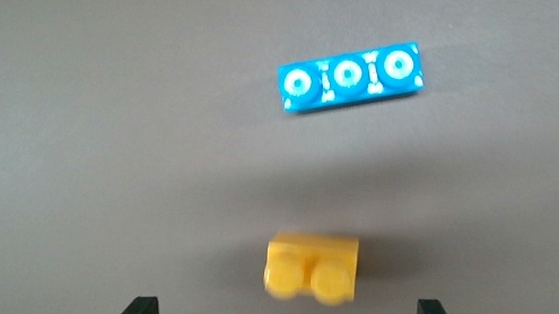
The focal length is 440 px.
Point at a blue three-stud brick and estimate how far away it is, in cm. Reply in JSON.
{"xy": [385, 71], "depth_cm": 27.6}
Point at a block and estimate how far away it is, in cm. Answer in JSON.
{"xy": [315, 265], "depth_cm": 29.0}
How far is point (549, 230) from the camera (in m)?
0.314
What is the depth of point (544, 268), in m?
0.316
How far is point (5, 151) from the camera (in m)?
0.360
